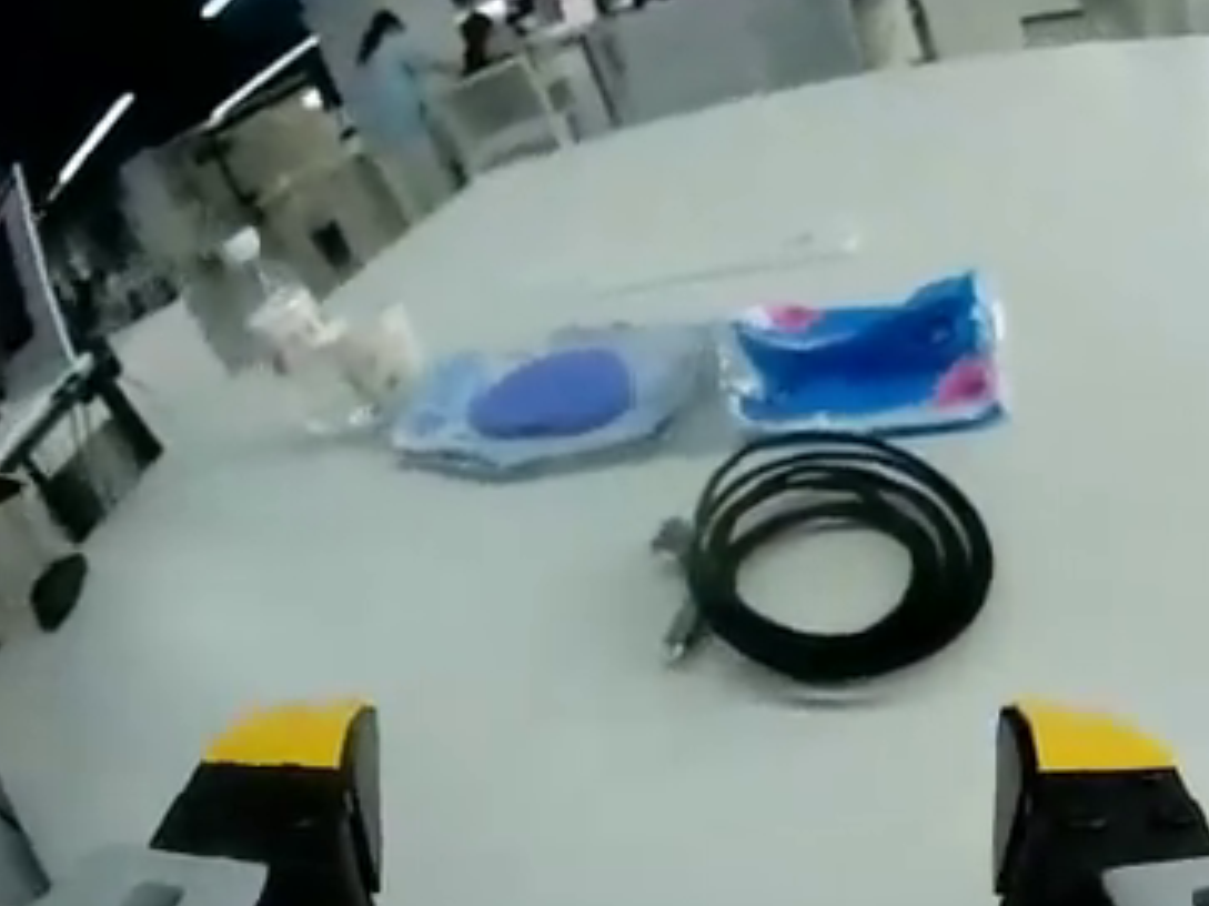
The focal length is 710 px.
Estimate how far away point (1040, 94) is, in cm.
63.4
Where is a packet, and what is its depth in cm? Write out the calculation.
Location: (867, 354)
Edge pixels: (728, 393), (996, 344)
Span in the image = sqrt((996 - 728)^2 + (393 - 344)^2) = 272 px
Actual span: about 13.5 cm
Distance = focal length * actual span / span in the image = 710 * 13.5 / 272 = 35.2 cm
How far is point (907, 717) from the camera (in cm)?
19.8
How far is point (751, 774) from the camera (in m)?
0.201
